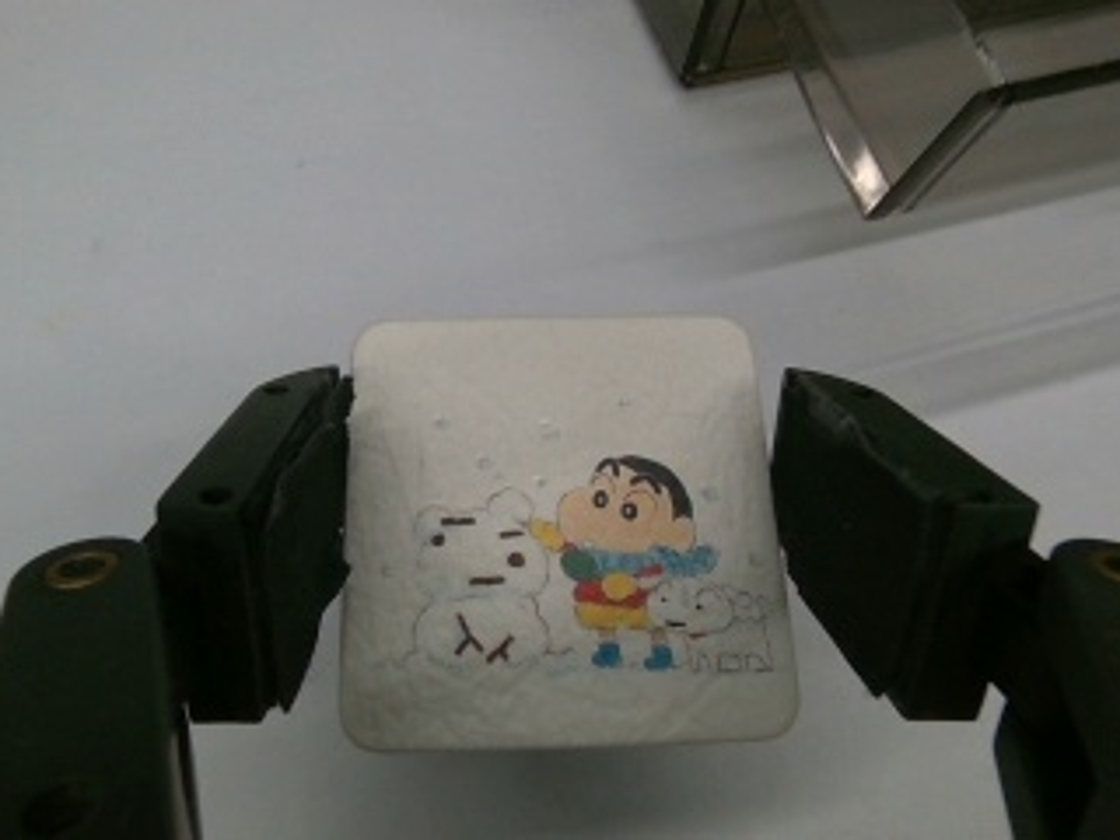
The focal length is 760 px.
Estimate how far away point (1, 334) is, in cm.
15.3
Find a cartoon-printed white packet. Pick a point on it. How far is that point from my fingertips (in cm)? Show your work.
Where the fingertips would meet: pixel (576, 470), depth ≈ 11.4 cm
Cartoon-printed white packet: pixel (565, 617), depth ≈ 8.6 cm
Ahead = object depth - fingertip depth = 8.6 - 11.4 = -2.8 cm
Right of the fingertips ≈ -0.3 cm
Down from the fingertips ≈ 1.5 cm
Straight-line distance = √(ahead² + right² + down²) = √((-2.8)² + (-0.3)² + 1.5²) = 3.2 cm
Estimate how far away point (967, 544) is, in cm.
6.8
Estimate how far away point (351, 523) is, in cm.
9.0
